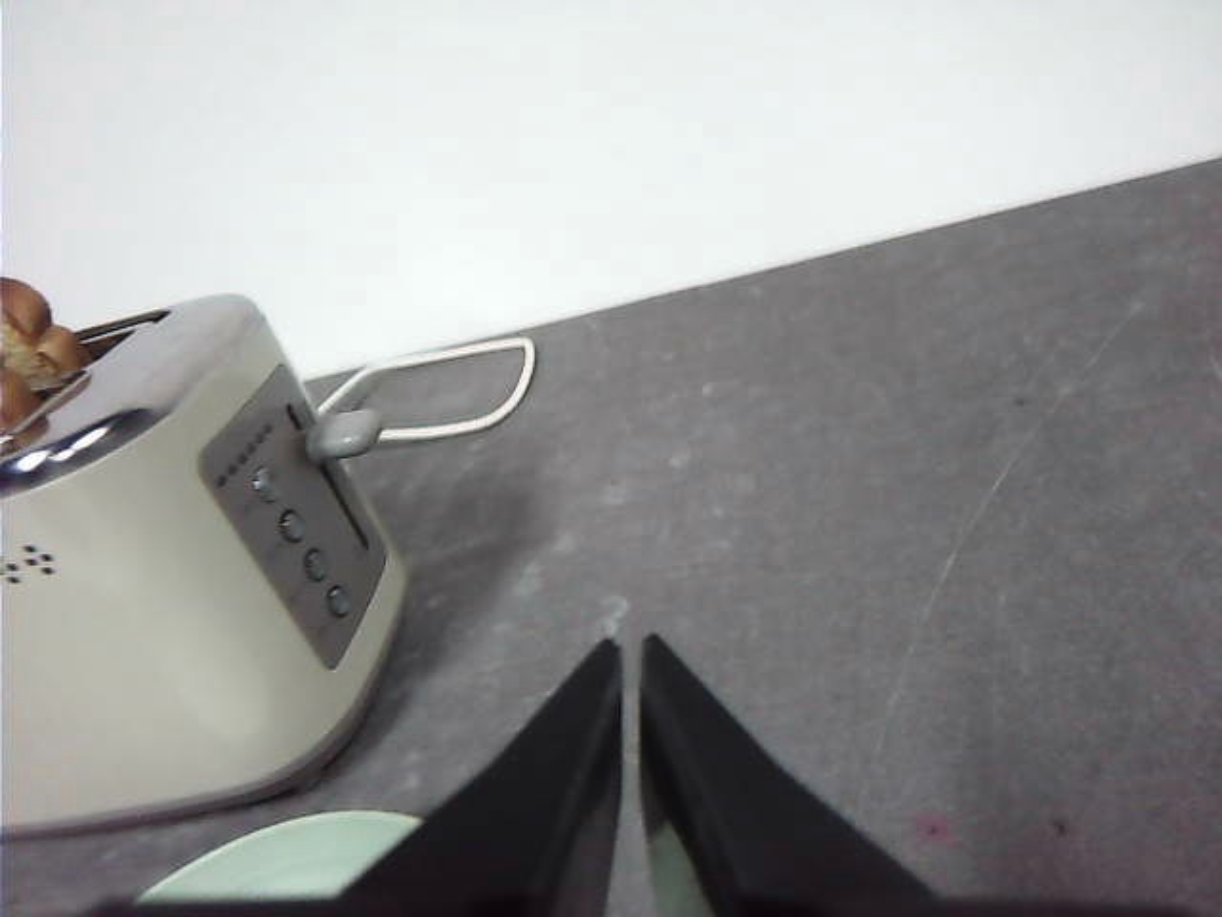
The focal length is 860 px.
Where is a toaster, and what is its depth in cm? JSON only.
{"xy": [205, 581], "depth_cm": 31.5}
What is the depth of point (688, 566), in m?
0.427
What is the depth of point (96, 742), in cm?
33.8
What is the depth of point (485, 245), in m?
0.727
